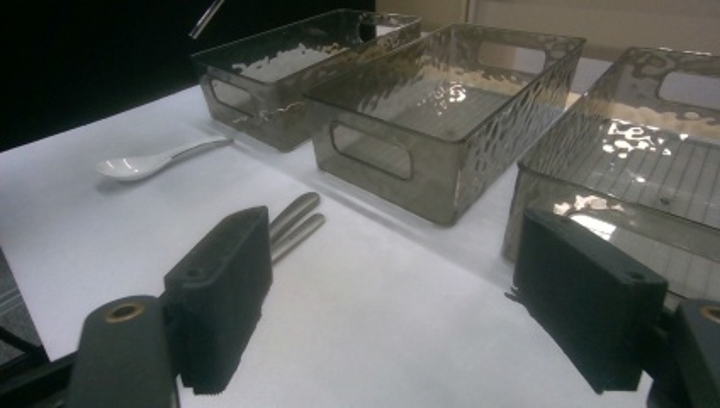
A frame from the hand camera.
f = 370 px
1. From this vantage point, how far off is pixel <376, 255>?
Its depth is about 27.0 cm.
2. What's the range from the camera to pixel <437, 208>?
27.9 cm or so.
3. Depth reading at pixel <123, 39>?
Roughly 57.7 cm.
4. What distance is there between pixel <135, 128> and pixel <382, 116>?
~31.1 cm
5. Depth estimate for pixel <382, 116>, please.
41.5 cm.
6. Verify: pixel <337, 28> has smaller depth from the camera than pixel <135, 128>. Reply YES or NO.
NO.
